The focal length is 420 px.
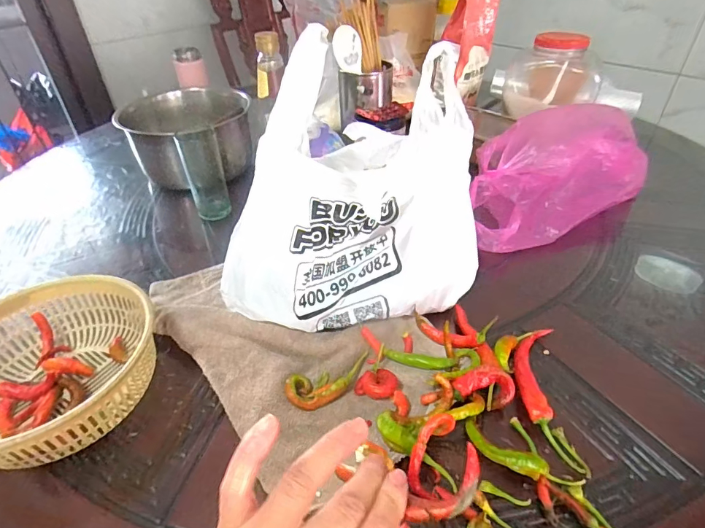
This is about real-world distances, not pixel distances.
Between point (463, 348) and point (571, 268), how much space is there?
230mm

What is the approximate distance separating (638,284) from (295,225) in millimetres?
443

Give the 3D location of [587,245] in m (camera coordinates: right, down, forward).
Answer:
(0.335, -0.027, 0.601)

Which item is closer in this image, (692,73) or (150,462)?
(150,462)

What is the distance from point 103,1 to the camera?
5.263 ft

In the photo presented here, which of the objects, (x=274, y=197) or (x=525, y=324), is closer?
(x=274, y=197)

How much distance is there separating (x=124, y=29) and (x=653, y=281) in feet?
6.57

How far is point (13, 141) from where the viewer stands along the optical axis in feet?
6.22

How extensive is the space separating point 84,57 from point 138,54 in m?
0.21

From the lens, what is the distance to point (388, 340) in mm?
450

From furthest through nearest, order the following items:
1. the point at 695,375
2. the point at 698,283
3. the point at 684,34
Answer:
the point at 684,34, the point at 698,283, the point at 695,375

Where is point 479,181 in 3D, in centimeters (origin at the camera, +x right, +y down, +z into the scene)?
(19.1, -12.4, 63.8)

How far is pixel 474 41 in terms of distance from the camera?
2.901 ft

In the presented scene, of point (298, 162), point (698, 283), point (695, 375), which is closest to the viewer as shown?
point (298, 162)

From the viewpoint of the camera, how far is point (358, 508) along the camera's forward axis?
0.20 meters

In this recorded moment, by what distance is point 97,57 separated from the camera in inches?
65.38

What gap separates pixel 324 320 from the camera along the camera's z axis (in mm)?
444

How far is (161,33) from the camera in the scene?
5.991 ft

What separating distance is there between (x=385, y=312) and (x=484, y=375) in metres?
0.12

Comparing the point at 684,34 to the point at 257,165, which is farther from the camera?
the point at 684,34

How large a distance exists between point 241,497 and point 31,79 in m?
2.38

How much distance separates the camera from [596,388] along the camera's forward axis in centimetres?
42.5

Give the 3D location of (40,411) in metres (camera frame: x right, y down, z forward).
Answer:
(-0.292, 0.138, 0.395)
